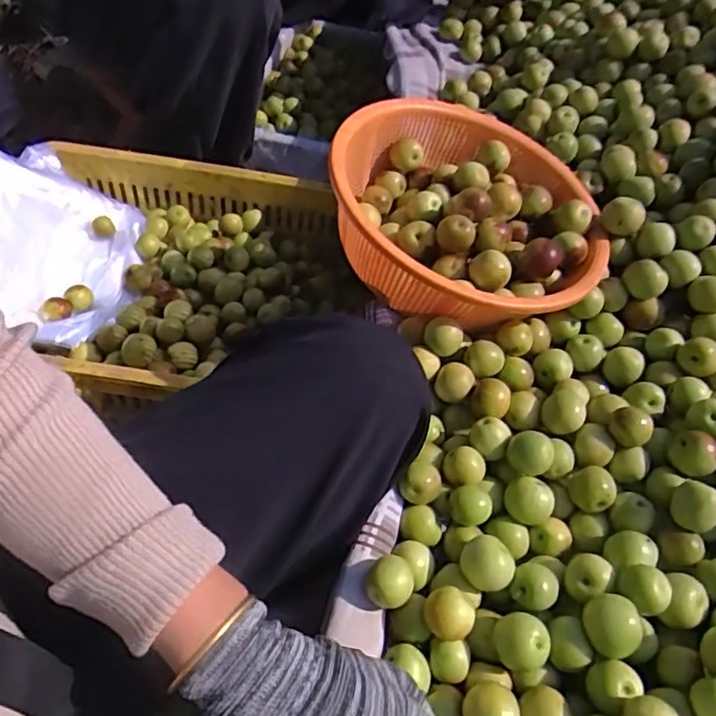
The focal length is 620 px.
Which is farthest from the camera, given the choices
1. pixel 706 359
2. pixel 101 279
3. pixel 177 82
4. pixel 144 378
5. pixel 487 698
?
pixel 177 82

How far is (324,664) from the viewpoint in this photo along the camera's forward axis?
11.85 inches

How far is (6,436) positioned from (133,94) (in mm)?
919

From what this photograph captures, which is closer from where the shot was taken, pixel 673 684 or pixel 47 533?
pixel 47 533

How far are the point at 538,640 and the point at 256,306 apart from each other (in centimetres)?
51.0

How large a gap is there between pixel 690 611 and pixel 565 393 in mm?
169

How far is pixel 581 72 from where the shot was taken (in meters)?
0.78

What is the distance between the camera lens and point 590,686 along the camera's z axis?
0.39 meters

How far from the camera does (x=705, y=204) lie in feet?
1.94

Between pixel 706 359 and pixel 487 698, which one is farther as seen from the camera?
pixel 706 359

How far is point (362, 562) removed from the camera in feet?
1.41

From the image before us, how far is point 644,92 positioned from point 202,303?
0.58 meters

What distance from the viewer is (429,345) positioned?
20.31 inches

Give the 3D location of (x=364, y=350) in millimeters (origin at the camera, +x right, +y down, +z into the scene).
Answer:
(4, -5, 409)

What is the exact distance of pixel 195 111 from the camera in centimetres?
94.0

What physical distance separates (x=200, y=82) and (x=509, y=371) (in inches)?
25.49

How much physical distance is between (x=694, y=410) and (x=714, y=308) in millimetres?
116

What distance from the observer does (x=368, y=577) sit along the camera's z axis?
16.25 inches

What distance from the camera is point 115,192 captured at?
2.992 feet

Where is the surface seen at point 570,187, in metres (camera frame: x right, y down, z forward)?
(0.218, -0.176, 0.639)

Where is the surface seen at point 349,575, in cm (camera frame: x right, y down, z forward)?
(-0.6, 14.9, 42.4)

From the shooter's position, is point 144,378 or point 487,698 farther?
point 144,378

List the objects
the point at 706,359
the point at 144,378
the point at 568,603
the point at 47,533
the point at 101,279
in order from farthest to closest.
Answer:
the point at 101,279, the point at 144,378, the point at 706,359, the point at 568,603, the point at 47,533
